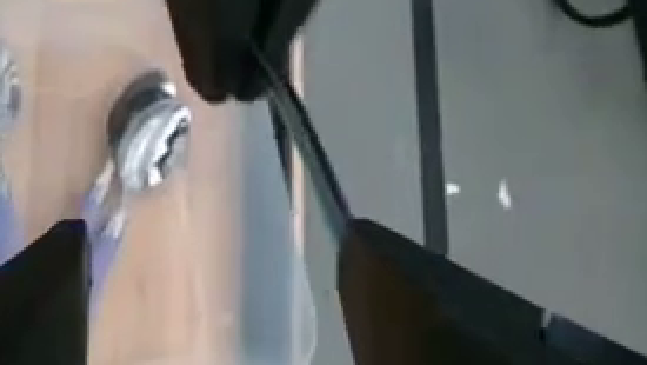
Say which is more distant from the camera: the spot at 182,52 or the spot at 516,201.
The spot at 516,201.
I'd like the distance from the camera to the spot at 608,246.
7.1 feet.
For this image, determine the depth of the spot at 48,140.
1.2 feet.
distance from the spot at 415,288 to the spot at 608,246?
7.2 feet.
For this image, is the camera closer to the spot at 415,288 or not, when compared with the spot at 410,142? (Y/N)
Y.
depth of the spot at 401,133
5.8 feet.
